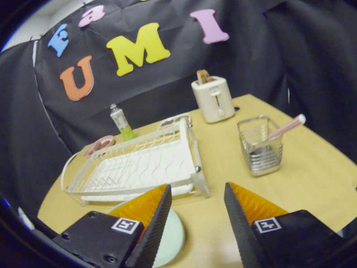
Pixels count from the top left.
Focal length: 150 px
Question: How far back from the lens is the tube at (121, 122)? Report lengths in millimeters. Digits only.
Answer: 596

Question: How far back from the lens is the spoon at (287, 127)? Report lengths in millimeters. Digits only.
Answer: 199

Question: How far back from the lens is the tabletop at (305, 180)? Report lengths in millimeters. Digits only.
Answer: 211

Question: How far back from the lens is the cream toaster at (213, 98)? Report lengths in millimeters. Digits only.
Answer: 514

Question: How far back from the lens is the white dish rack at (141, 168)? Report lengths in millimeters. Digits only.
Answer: 393

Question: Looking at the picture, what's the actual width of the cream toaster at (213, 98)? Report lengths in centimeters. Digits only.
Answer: 13.3

